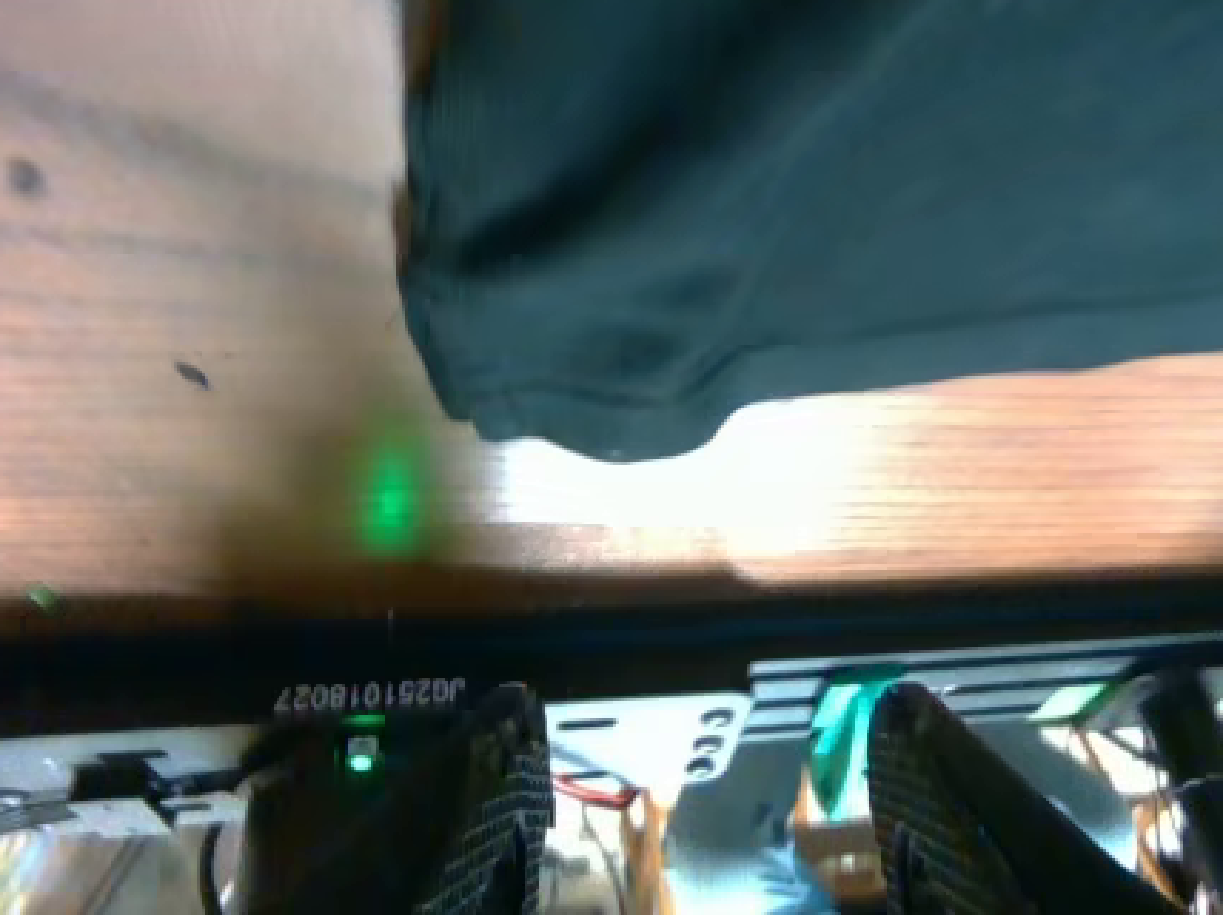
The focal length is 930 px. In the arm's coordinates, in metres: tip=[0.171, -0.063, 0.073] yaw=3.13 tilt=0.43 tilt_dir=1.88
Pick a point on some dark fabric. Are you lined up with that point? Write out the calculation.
Dark fabric: at (865, 135)
Where the gripper would land: (632, 217)
Offset right in the image ≈ 0.037 m
Offset up in the image ≈ 0.010 m
Image right, in the arm's axes = (cos(yaw), sin(yaw)) = (cos(3.13), sin(3.13)) = (-1.000, 0.012)
Image up, in the arm's axes = (-sin(yaw), cos(yaw)) = (-0.012, -1.000)
Move = offset right · image right + offset up · image up = 0.037 · (-1.000, 0.012) + 0.010 · (-0.012, -1.000) = (-0.037, -0.010) m
New position = tip + move = (0.171, -0.063) + (-0.037, -0.010) = (0.134, -0.073) m
Distance to move = √((-0.037)² + (-0.010)²) = 0.038 m
Lined up (within 0.02 m)? 0.038 ≥ 0.02, so no
